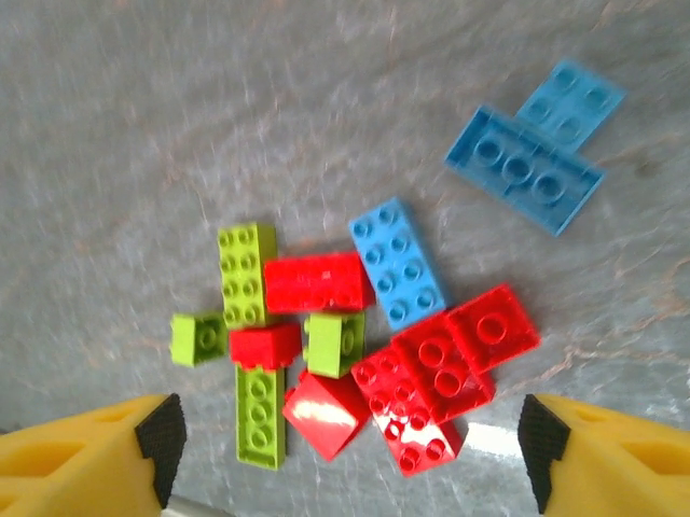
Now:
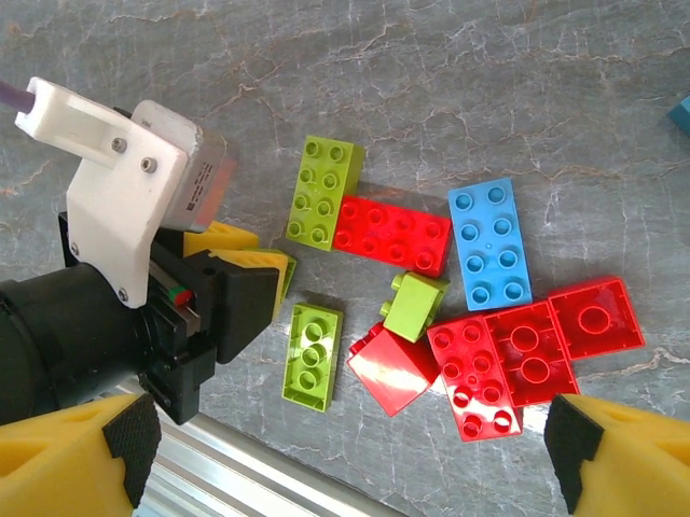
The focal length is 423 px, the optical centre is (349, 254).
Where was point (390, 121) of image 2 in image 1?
[294, 180]
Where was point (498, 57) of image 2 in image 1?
[371, 107]
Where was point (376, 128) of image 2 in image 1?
[284, 189]
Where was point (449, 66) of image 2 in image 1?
[332, 124]
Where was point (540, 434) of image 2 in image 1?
[483, 457]
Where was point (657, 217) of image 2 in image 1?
[533, 221]
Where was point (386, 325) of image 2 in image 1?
[309, 368]
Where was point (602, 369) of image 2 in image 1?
[523, 378]
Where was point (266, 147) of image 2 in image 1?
[197, 224]
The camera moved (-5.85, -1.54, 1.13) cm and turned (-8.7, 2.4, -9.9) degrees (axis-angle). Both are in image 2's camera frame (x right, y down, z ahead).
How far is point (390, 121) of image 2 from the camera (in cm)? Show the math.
Match in image 1: (294, 180)
Lens distortion: small
Without the rotation = (294, 180) rotated by (8.7, -2.4, 9.9) degrees = (293, 101)
Shift in x = 293 - 390 = -97 px
Pixels from centre = 293 - 349 = -56 px
Depth = (focal length * move right - pixels from centre * move ahead) / shift = (423 * (-5.85) - (-56) * 1.13) / (-97) = (-2474.55 - (-63.28)) / (-97) = -2411.27 / (-97) = 24.9 cm
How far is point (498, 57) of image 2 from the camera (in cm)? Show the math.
Match in image 1: (371, 107)
Lens distortion: small
Without the rotation = (371, 107) rotated by (8.7, -2.4, 9.9) degrees = (387, 36)
Shift in x = 387 - 498 = -111 px
Pixels from centre = 387 - 349 = 38 px
Depth = (focal length * move right - pixels from centre * move ahead) / shift = (423 * (-5.85) - 38 * 1.13) / (-111) = (-2474.55 - 42.94) / (-111) = -2517.49 / (-111) = 22.7 cm
